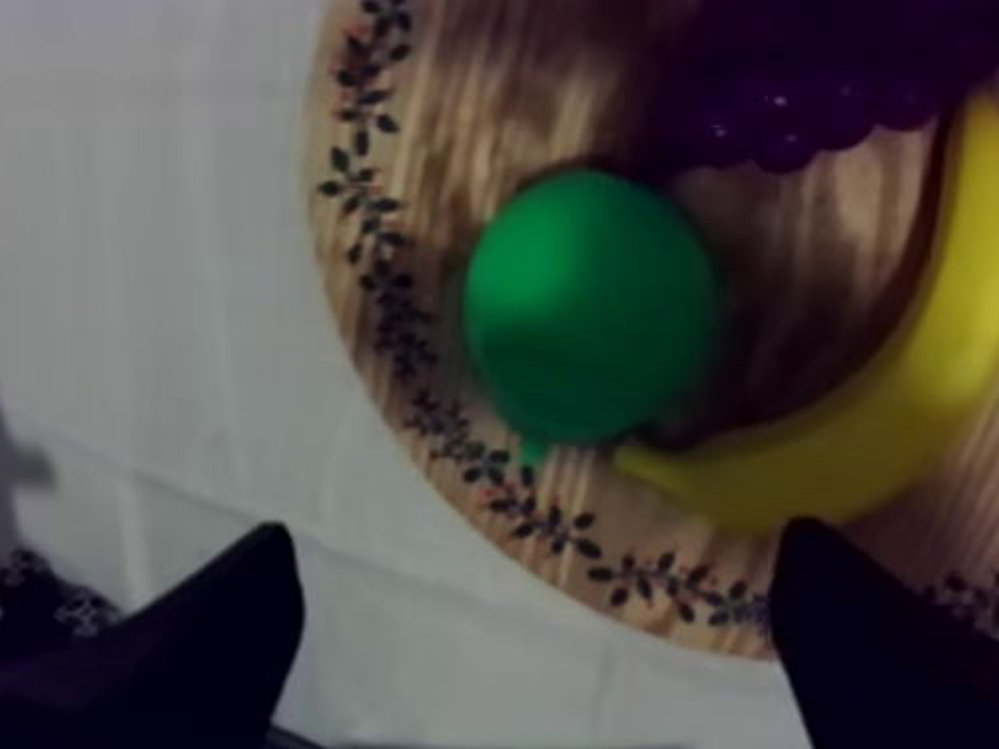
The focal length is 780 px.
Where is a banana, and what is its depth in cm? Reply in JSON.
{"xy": [914, 381], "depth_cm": 17.8}
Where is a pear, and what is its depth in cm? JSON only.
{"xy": [593, 303], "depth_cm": 18.0}
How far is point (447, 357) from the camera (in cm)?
24.5
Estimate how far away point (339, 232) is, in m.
0.241
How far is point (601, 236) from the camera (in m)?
0.180
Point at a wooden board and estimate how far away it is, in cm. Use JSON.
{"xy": [473, 120], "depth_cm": 22.7}
